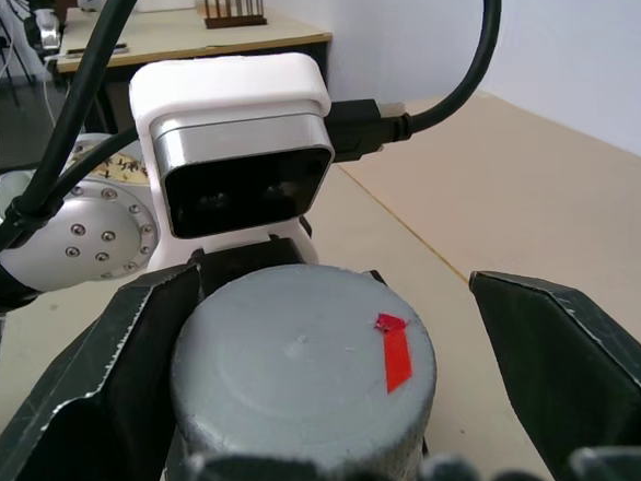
the surface at x=38, y=206 / the surface at x=206, y=314 distance: 7.2 centimetres.
less depth (the surface at x=23, y=294 vs the surface at x=38, y=206): The surface at x=38, y=206.
spatial distance the surface at x=580, y=437 to the surface at x=243, y=120: 9.1 centimetres.
